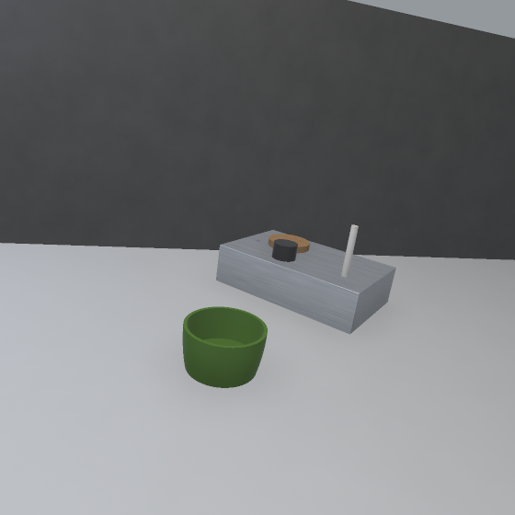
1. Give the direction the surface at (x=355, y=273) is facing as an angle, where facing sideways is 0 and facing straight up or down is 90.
90°
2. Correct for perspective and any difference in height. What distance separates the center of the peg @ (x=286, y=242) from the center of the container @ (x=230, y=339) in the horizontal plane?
16.4 cm
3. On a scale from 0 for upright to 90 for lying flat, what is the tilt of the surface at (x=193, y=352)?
4°
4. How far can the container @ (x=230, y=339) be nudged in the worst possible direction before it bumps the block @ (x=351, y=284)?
10.0 cm
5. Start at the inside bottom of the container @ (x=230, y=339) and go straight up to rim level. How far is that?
2.7 cm
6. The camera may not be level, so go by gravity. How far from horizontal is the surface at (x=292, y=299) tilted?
90°
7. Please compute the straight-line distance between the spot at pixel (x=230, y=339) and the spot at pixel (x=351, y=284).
13.7 cm
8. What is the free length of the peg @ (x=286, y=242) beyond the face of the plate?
1.7 cm
